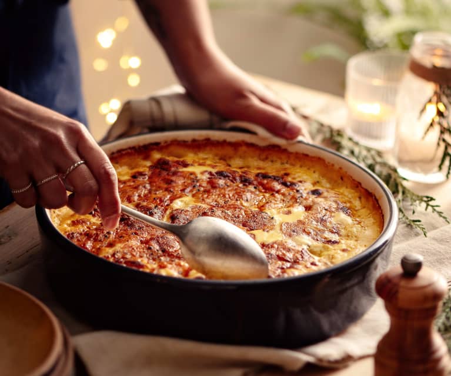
- i need the depth for the folded kitchen towel at x=174, y=116
Reply in plain English.
- That's 95.5 centimetres.
- Camera distance of the clear drinking glass at x=373, y=96? Reply in plain English.
- It's about 100.3 centimetres away.
- Next, the distance between the spot at pixel x=86, y=288 and the metal serving spoon at x=214, y=247. Reply in plain English.
- Roughly 10.4 centimetres.
- What's the range from the camera to the metal serving spoon at x=214, y=247? Reply in plain English.
- Close to 70.7 centimetres.
- Which is the far one, the spot at pixel x=412, y=322 or the spot at pixel x=177, y=30? Reply in plain English.
- The spot at pixel x=177, y=30, by depth.
- How far from the camera would you say the ceramic gratin dish at x=221, y=298 is? Reply in plain English.
- It's about 66.5 centimetres away.
- Can you tell how far the spot at pixel x=86, y=288 is from the camera? Reply in plain English.
- Depth: 70.1 centimetres.
- I'd like the distance from the camera to the spot at pixel x=180, y=308. Reply in plain English.
- 67.3 centimetres or so.
